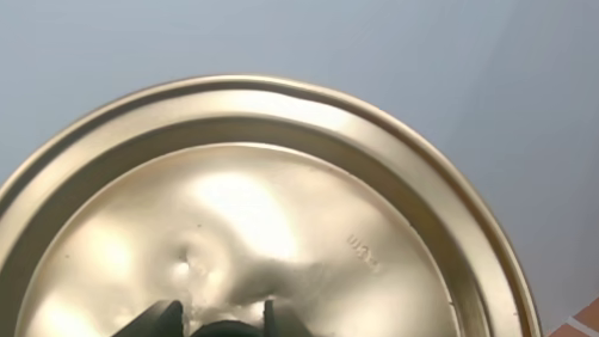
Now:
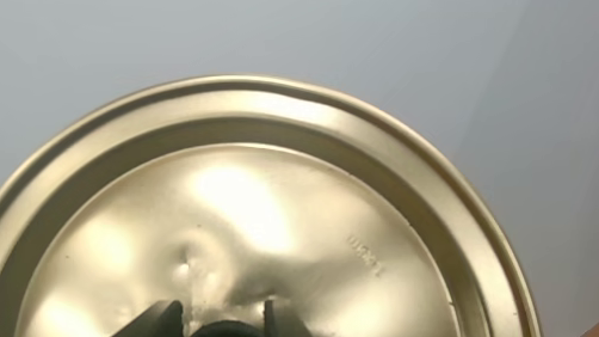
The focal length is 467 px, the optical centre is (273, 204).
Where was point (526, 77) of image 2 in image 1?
[532, 47]
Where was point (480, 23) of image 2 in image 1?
out of view
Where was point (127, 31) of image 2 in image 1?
out of view
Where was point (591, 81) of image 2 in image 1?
[597, 53]
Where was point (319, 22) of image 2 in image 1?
out of view
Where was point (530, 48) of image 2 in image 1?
[536, 16]
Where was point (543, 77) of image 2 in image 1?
[549, 47]
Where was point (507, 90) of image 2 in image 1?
[511, 61]
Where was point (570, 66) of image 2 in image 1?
[577, 36]
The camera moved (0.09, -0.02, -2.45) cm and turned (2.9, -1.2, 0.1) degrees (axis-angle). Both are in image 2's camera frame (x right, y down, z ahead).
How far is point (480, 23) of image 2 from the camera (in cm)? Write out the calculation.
Same point in image 1: out of view, so can't triangulate
Depth ≈ 47.3 cm
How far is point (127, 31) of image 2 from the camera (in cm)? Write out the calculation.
Same point in image 1: out of view, so can't triangulate
Depth ≈ 35.4 cm
